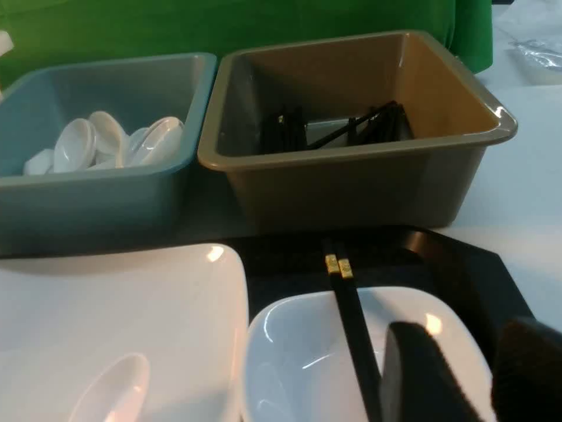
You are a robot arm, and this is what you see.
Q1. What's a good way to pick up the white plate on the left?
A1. Take off anything resting on it first, then grip it gently by the rim and keep it level.

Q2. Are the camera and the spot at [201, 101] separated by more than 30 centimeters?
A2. yep

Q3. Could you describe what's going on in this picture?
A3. Two plastic bins, one blue-grey and one brown, sit behind some white dishes on a table. The bluish bin holds white spoons, while the brown one has dark items inside. A pair of black chopsticks with gold bands rests across one of the dishes, and dark gripper fingers show at the lower right.

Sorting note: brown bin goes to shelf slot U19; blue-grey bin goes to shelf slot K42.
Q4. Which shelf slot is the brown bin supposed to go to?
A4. Shelf slot U19.

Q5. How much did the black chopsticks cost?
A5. Can't tell from the photo.

